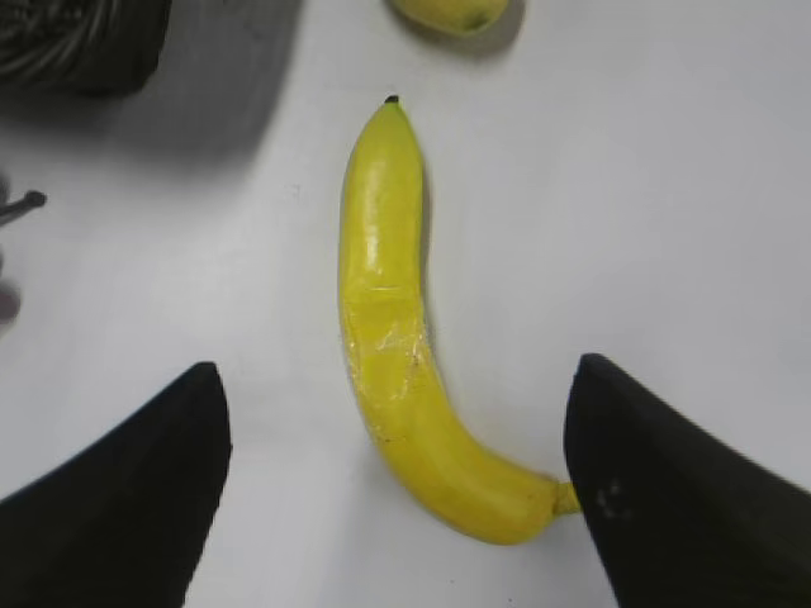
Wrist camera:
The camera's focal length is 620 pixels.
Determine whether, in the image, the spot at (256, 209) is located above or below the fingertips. The spot at (256, 209) appears above the fingertips in the image.
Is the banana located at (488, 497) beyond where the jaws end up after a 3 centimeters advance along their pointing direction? Yes
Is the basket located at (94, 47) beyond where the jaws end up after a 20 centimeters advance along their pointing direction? No
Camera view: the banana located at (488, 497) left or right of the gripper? Right, judging by the image.
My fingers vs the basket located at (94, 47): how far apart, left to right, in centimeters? It comes to 8.6 centimeters to the left.
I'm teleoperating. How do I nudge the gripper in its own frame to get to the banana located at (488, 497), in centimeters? It's 3.1 centimeters to the right, 8.8 centimeters down and 6.9 centimeters forward in the gripper's frame.
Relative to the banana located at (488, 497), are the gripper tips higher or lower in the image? In the image, the gripper tips appear higher than the banana located at (488, 497).
